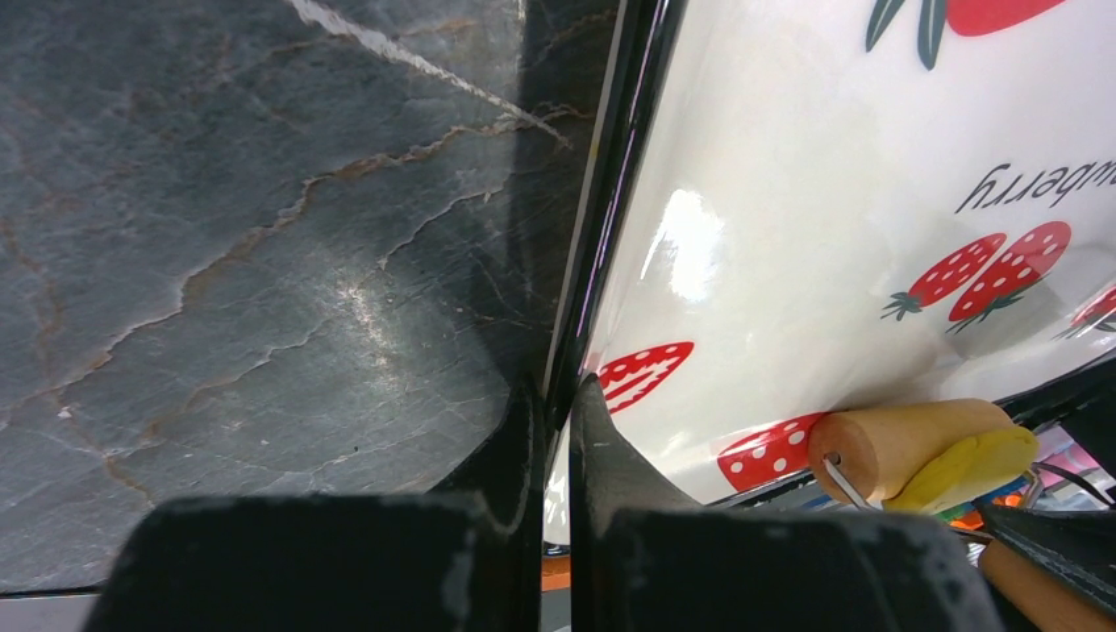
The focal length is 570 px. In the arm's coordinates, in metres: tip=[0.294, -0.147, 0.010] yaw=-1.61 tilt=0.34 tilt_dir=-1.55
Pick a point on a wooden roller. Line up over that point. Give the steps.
Wooden roller: at (885, 441)
Going straight down, the gripper lands at: (554, 377)
Offset right in the image ≈ 0.133 m
Offset up in the image ≈ -0.081 m
Image right, in the arm's axes = (cos(yaw), sin(yaw)) = (cos(-1.61), sin(-1.61)) = (-0.039, -0.999)
Image up, in the arm's axes = (-sin(yaw), cos(yaw)) = (0.999, -0.039)
Move = offset right × image right + offset up × image up = 0.133 × (-0.039, -0.999) + (-0.081) × (0.999, -0.039) = (-0.086, -0.130) m
New position = tip + move = (0.294, -0.147) + (-0.086, -0.130) = (0.208, -0.277) m
Length of the move = √((-0.086)² + (-0.130)²) = 0.156 m
Already lined up (within 0.02 m)? 0.156 ≥ 0.02, so no
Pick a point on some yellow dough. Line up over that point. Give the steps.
Yellow dough: at (990, 457)
Going straight down, the gripper lands at: (554, 377)
Offset right in the image ≈ 0.172 m
Offset up in the image ≈ -0.085 m
Image right, in the arm's axes = (cos(yaw), sin(yaw)) = (cos(-1.61), sin(-1.61)) = (-0.039, -0.999)
Image up, in the arm's axes = (-sin(yaw), cos(yaw)) = (0.999, -0.039)
Move = offset right × image right + offset up × image up = 0.172 × (-0.039, -0.999) + (-0.085) × (0.999, -0.039) = (-0.092, -0.169) m
New position = tip + move = (0.294, -0.147) + (-0.092, -0.169) = (0.202, -0.316) m
Length of the move = √((-0.092)² + (-0.169)²) = 0.192 m
Already lined up (within 0.02 m)? 0.192 ≥ 0.02, so no
